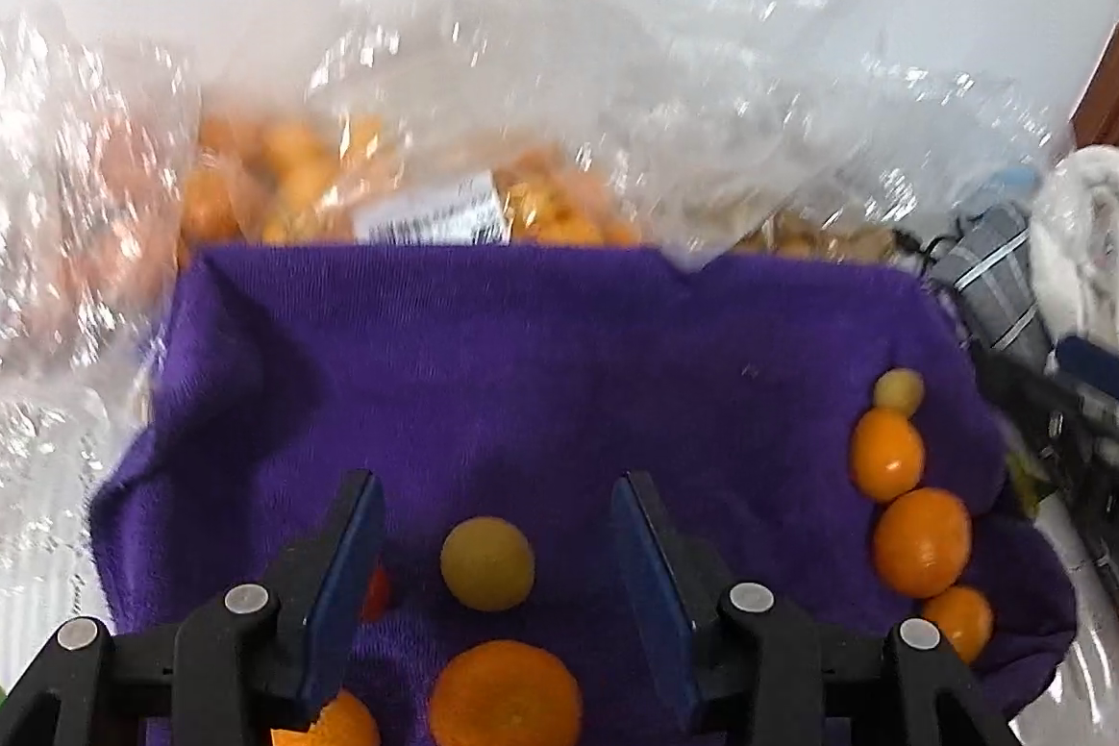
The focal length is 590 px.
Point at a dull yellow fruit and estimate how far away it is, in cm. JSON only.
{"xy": [488, 559], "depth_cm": 15.3}
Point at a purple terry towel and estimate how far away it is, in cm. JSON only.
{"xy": [488, 381], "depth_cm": 21.4}
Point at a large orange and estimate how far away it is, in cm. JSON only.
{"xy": [505, 710], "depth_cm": 12.2}
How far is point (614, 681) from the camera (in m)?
0.15
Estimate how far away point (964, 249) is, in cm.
27.5
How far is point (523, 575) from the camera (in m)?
0.15
